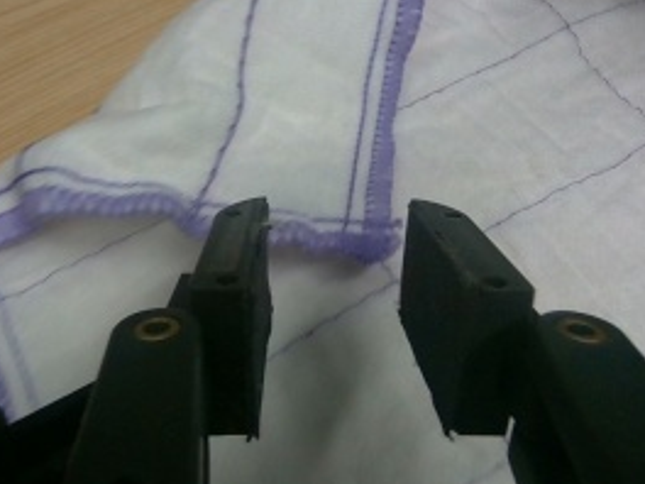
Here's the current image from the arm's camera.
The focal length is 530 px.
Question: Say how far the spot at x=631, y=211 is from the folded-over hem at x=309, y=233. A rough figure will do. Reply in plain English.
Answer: Straight-line distance, the spot at x=631, y=211 to the folded-over hem at x=309, y=233: 9 cm.

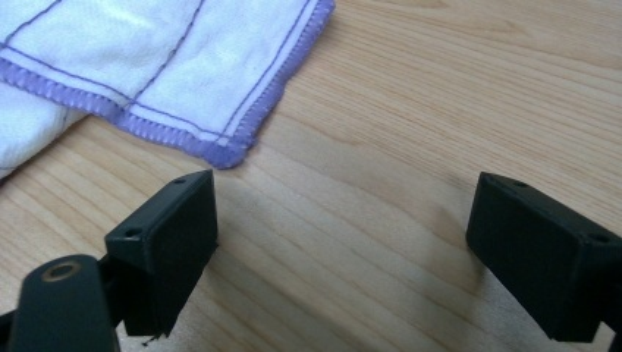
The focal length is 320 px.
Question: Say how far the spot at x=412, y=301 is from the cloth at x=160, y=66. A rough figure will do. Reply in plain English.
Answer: Straight-line distance, the spot at x=412, y=301 to the cloth at x=160, y=66: 12 cm.

